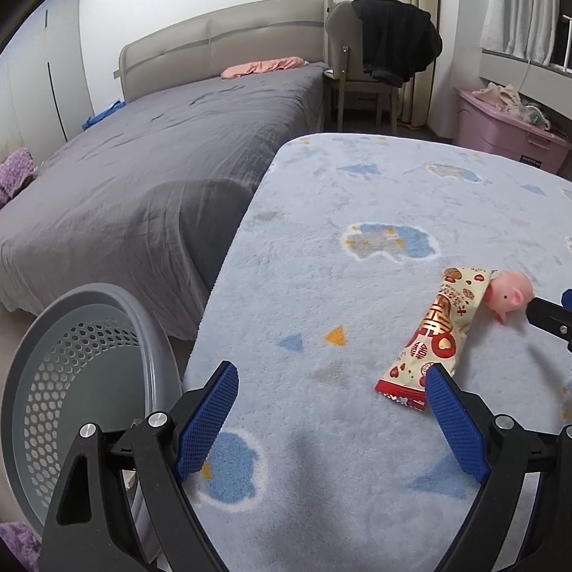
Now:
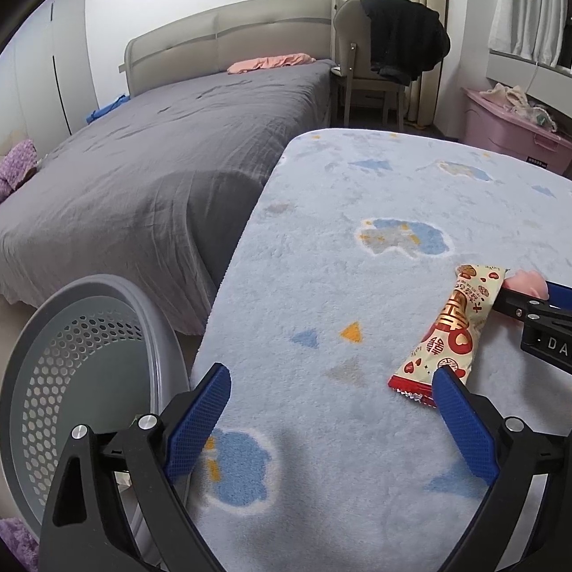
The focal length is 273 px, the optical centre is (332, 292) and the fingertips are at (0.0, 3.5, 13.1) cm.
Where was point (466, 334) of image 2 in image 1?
[450, 338]
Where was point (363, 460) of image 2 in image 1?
[346, 459]
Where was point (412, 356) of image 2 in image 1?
[397, 361]
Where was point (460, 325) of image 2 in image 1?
[443, 329]
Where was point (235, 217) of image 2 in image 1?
[225, 224]
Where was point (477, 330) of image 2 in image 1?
[463, 332]
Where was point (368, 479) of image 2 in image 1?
[351, 477]
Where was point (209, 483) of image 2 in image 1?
[201, 481]
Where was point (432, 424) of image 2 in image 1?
[414, 425]
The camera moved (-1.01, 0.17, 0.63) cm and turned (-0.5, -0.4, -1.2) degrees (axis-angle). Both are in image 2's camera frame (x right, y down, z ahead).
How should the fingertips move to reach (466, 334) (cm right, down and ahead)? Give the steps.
In image 1: (450, 338)
Lens distortion: too large to triangulate
Estimated depth ≈ 13.9 cm
Right of the camera ≈ 7.6 cm
Down from the camera ≈ 2.3 cm
Offset = (right, down, depth) - fingertips = (7.6, 2.3, 13.9) - (0.0, 3.5, 13.1) = (7.6, -1.2, 0.8) cm
Between the fingers? no
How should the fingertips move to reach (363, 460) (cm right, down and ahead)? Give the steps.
In image 1: (346, 459)
Lens distortion: too large to triangulate
Estimated depth ≈ 12.7 cm
Right of the camera ≈ 1.7 cm
Down from the camera ≈ 9.1 cm
Offset = (right, down, depth) - fingertips = (1.7, 9.1, 12.7) - (0.0, 3.5, 13.1) = (1.7, 5.6, -0.4) cm
Between the fingers? no
